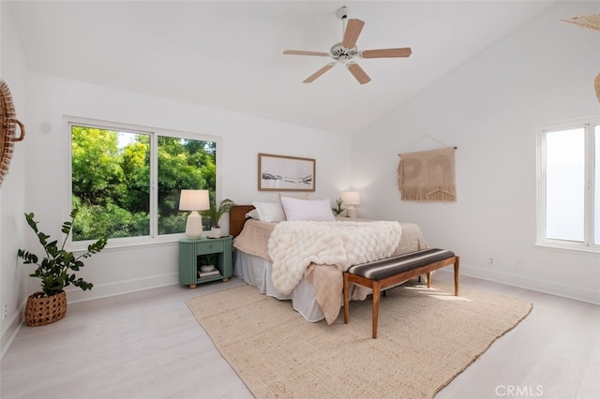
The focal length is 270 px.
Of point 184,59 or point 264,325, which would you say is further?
point 184,59

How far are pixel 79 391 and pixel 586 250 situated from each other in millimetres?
4655

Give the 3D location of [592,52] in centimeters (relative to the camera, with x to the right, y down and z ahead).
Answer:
(315, -158, 285)

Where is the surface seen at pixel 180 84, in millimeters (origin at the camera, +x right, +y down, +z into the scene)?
(-1419, -1364, 3150)

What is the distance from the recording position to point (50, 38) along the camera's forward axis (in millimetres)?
2357

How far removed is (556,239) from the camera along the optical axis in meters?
3.19

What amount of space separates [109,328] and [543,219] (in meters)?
4.79

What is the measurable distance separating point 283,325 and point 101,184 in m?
2.57

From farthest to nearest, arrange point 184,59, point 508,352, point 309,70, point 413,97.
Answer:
point 413,97 > point 309,70 > point 184,59 > point 508,352

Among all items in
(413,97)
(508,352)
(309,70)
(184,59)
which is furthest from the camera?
(413,97)

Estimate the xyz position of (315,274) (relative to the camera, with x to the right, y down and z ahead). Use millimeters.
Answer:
(137, 668, 2348)

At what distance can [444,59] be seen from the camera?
12.2 feet

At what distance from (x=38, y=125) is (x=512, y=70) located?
545 centimetres

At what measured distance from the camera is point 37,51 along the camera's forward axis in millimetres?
2434

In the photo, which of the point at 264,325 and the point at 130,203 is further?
the point at 130,203

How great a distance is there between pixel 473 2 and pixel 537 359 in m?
3.46

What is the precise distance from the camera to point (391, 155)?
15.7 ft

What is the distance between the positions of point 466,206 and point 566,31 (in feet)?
7.44

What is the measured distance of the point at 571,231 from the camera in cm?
308

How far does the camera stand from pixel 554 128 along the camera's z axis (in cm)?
314

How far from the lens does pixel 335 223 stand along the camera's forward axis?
3.28m

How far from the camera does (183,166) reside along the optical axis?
3543mm

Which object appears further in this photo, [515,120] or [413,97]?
[413,97]
